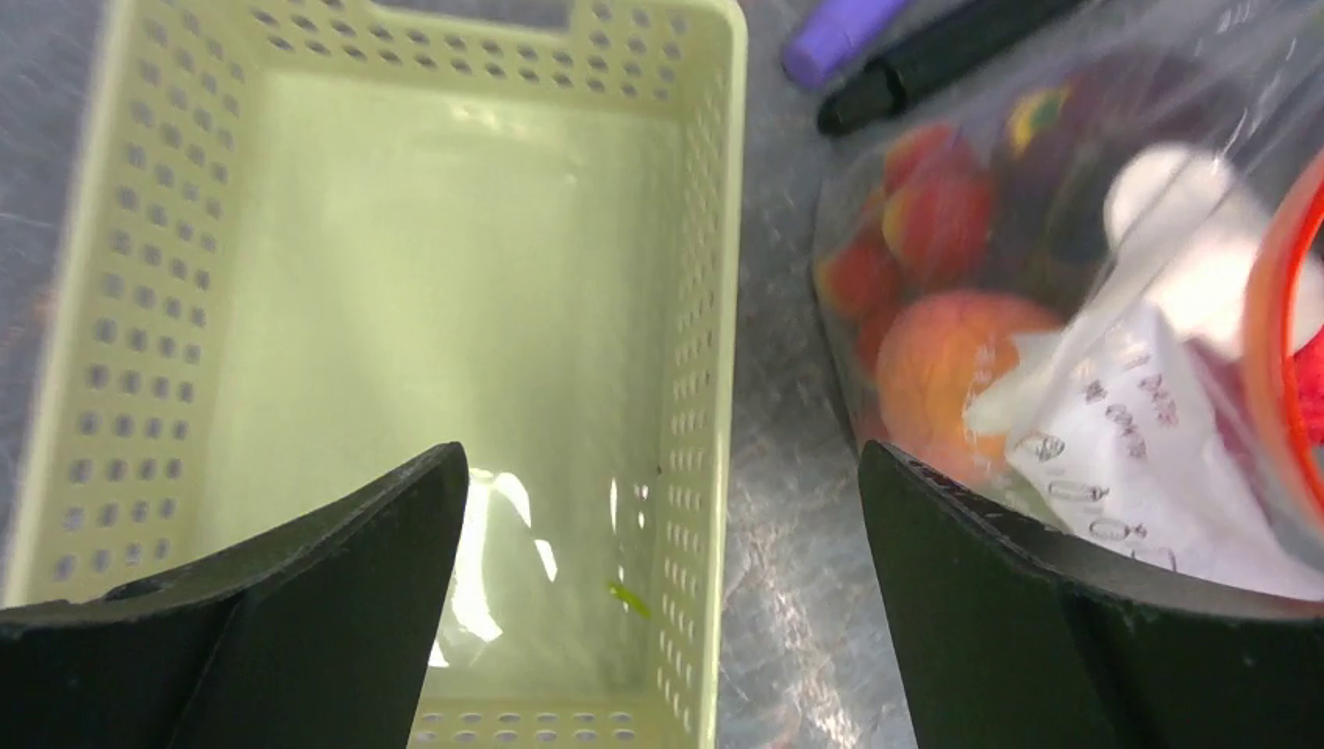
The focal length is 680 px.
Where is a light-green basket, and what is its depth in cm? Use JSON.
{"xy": [709, 312], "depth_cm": 24.5}
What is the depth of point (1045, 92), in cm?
21.9
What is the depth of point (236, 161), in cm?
28.5
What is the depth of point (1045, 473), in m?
0.172
